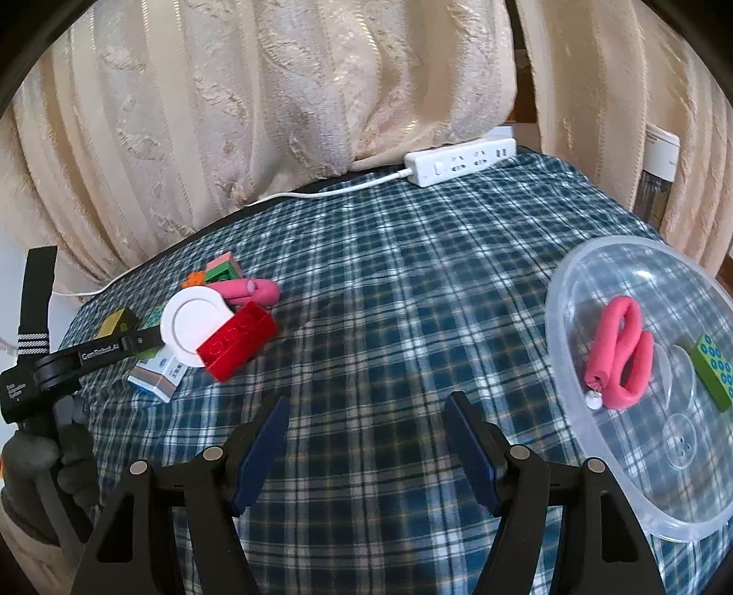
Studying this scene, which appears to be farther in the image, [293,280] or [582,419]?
[293,280]

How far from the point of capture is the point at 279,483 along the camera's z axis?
13.7 centimetres

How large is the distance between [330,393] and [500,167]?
38.9cm

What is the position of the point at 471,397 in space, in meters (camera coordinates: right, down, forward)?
(0.057, 0.042, 0.147)

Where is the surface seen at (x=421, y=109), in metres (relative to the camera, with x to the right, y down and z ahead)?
(0.079, -0.317, 0.326)

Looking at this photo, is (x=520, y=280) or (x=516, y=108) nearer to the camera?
(x=520, y=280)

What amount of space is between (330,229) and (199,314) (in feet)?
0.581

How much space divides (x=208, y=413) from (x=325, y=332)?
0.111 meters

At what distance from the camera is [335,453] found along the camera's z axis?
0.472ft

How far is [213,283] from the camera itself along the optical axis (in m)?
0.223

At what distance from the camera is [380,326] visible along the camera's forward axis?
197mm

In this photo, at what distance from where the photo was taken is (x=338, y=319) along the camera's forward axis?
0.211 meters

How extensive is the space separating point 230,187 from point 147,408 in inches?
14.99

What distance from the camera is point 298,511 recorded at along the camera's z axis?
12.4 centimetres

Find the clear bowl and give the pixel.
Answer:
[568, 412]

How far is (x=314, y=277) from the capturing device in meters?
0.256

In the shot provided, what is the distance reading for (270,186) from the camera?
16.59 inches

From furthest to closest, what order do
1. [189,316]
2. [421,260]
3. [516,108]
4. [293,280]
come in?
[516,108] > [293,280] > [421,260] > [189,316]
